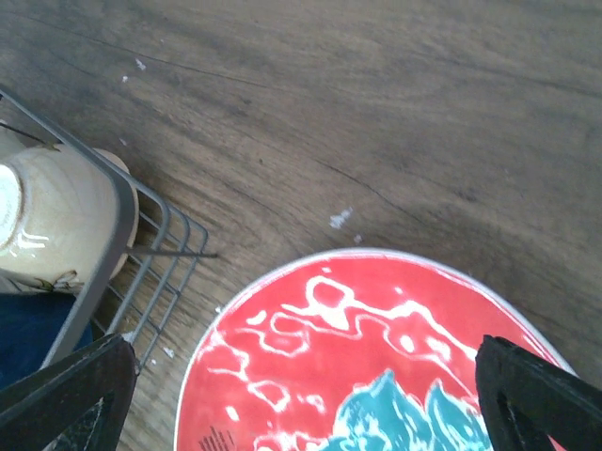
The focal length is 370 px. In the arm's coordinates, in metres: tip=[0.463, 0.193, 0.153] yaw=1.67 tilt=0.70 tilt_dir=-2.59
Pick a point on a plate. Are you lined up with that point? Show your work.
Plate: at (345, 351)
Going straight down, the gripper lands at: (374, 324)
Gap right in the image ≈ -0.017 m
Gap up in the image ≈ -0.015 m
Image right, in the arm's axes = (cos(yaw), sin(yaw)) = (cos(1.67), sin(1.67)) = (-0.099, 0.995)
Image up, in the arm's axes = (-sin(yaw), cos(yaw)) = (-0.995, -0.099)
Move = gap right × image right + gap up × image up = -0.017 × (-0.099, 0.995) + (-0.015) × (-0.995, -0.099) = (0.017, -0.015) m
Target = tip + move = (0.463, 0.193) + (0.017, -0.015) = (0.480, 0.178) m
Length of the move = √(0.017² + (-0.015)²) = 0.023 m
Lined up (within 0.02 m)? 0.023 ≥ 0.02, so no
